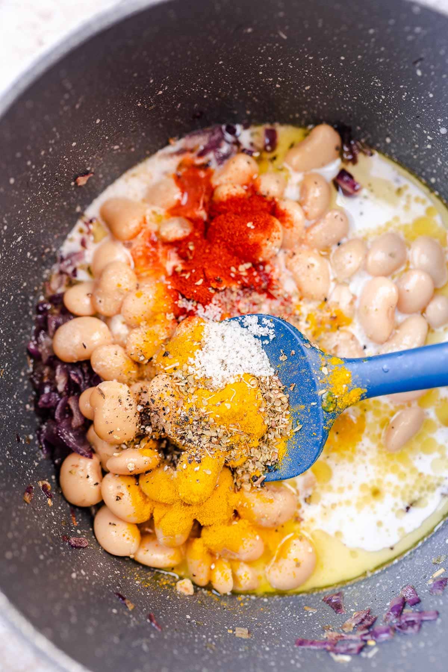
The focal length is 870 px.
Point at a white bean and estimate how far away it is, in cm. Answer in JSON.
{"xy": [378, 308], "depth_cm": 30.0}
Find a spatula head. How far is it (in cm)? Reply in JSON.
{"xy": [301, 395], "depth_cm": 28.6}
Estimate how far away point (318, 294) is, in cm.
30.4
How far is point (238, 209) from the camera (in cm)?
30.5
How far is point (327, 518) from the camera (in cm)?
31.0
